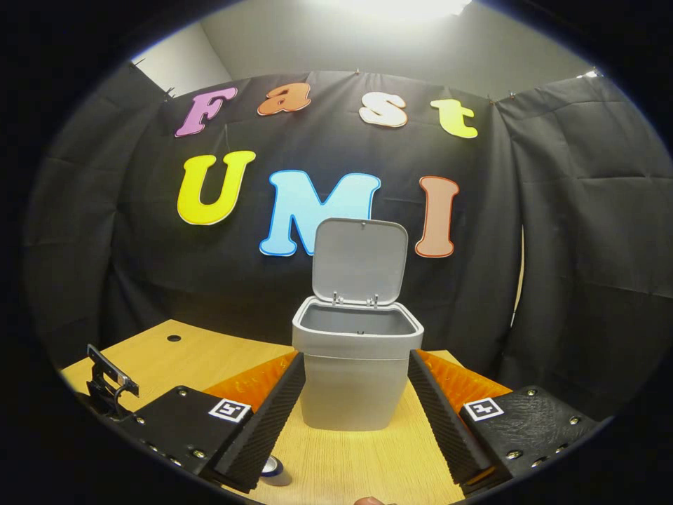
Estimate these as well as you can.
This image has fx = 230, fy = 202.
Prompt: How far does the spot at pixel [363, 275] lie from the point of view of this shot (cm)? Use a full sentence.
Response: From where the picture was taken, the spot at pixel [363, 275] is about 47.4 cm away.

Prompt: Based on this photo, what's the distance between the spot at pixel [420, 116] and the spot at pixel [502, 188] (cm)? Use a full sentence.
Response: The spot at pixel [420, 116] and the spot at pixel [502, 188] are 45.5 cm apart.

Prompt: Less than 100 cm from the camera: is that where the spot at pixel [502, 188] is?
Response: yes

